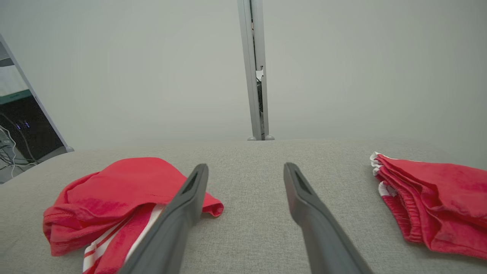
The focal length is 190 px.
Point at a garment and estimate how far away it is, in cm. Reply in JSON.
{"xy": [107, 208], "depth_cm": 18.3}
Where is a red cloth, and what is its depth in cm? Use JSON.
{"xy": [433, 193], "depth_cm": 18.4}
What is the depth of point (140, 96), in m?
0.747
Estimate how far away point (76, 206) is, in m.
0.174
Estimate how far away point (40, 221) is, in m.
0.290
